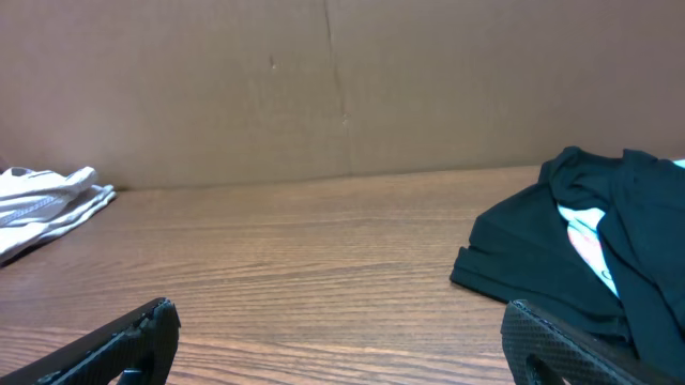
Hey, which is nearer the camera, the point at 211,194 or the point at 228,275? Reply in plain English.
Looks like the point at 228,275.
Give me the range from the camera to the point at 508,248. Reply in plain English.
I'd estimate 38.1 centimetres.
What depth would a depth sensor at the camera report for the point at 470,316? Reply in plain English.
Depth: 31.8 centimetres.
